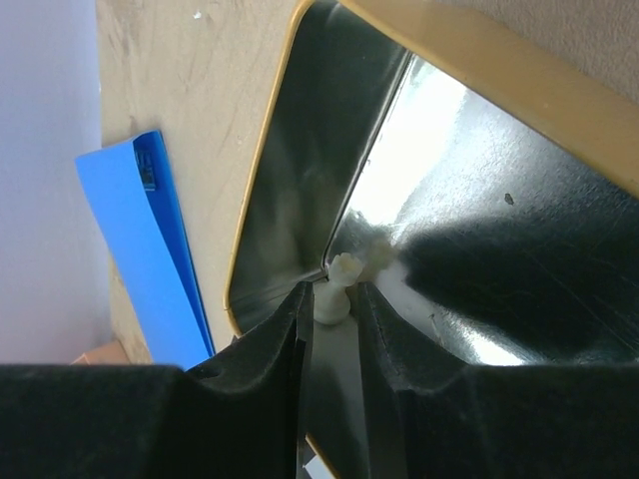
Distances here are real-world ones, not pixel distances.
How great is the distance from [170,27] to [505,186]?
0.679 ft

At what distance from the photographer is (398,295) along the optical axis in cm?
15.6

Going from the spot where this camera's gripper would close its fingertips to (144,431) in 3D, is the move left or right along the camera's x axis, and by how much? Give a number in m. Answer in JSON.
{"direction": "left", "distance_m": 0.019}

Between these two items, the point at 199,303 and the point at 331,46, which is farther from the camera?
the point at 199,303

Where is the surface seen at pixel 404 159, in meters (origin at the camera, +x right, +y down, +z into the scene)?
(0.027, -0.026, 0.138)

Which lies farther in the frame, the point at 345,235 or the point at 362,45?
the point at 345,235

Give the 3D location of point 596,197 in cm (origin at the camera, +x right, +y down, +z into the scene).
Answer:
(6.5, -1.0, 9.8)

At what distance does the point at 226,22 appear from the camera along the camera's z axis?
19.8 cm

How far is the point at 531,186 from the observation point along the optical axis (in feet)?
0.357

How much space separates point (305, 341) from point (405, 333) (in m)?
0.031

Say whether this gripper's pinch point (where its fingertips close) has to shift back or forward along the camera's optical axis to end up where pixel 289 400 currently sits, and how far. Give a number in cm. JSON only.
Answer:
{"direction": "back", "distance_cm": 6.0}

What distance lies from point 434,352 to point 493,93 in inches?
1.94

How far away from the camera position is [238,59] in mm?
199

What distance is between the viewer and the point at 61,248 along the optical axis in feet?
1.610

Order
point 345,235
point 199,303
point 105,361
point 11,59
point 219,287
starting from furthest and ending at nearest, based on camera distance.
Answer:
point 105,361 > point 11,59 > point 199,303 > point 219,287 > point 345,235

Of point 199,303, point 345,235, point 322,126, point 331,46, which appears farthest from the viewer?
point 199,303

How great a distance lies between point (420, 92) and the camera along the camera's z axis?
12.6 centimetres

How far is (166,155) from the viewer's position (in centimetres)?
29.0

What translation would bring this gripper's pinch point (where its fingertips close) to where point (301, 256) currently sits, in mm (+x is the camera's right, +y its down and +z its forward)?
(-12, -11, 19)

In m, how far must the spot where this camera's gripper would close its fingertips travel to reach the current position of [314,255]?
0.028

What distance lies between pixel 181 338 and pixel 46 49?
0.251 m

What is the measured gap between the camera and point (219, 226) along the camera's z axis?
25.9 centimetres

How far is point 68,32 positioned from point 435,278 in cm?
36.0

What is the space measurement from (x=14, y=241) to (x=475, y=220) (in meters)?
0.479

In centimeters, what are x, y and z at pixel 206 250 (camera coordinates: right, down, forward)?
(-7.2, 0.7, 28.2)

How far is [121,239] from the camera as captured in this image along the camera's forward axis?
0.371 meters
